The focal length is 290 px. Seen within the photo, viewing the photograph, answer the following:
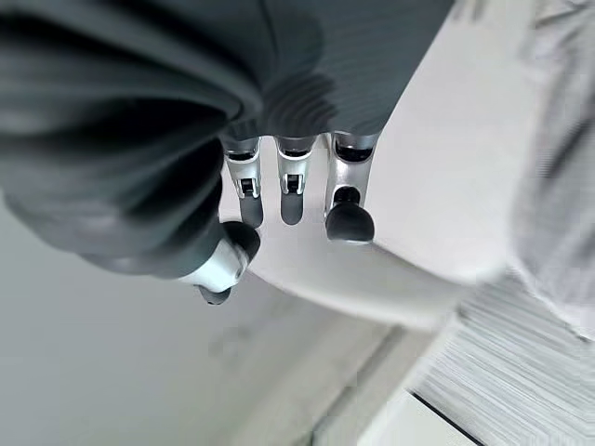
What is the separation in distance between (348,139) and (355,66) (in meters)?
0.048

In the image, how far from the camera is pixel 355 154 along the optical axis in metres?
0.131

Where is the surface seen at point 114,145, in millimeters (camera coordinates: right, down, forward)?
(-27, -15, 47)

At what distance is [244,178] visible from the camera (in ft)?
0.539

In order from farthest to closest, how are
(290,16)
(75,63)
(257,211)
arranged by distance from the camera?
(257,211) > (290,16) > (75,63)

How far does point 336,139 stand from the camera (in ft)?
0.440

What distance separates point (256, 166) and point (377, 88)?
9.2 centimetres

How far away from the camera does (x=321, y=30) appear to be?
6.6cm

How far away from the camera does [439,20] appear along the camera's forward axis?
0.225 feet

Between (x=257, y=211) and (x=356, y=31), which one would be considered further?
(x=257, y=211)

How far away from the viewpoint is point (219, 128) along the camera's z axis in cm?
6.2

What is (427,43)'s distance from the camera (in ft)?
0.237

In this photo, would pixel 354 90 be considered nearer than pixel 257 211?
Yes

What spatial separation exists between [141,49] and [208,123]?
0.017m

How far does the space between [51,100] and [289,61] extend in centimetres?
5.0

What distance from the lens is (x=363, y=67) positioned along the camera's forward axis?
0.076m

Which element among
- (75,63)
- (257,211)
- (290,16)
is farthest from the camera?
(257,211)

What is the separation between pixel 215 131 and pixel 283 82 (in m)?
0.027

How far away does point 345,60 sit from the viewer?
2.88 inches

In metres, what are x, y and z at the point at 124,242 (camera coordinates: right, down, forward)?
(-0.030, 0.001, 0.055)

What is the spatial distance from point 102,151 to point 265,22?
0.137 ft

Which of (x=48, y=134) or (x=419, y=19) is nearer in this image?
(x=48, y=134)

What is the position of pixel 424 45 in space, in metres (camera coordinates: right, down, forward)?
(0.035, -0.047, 0.073)
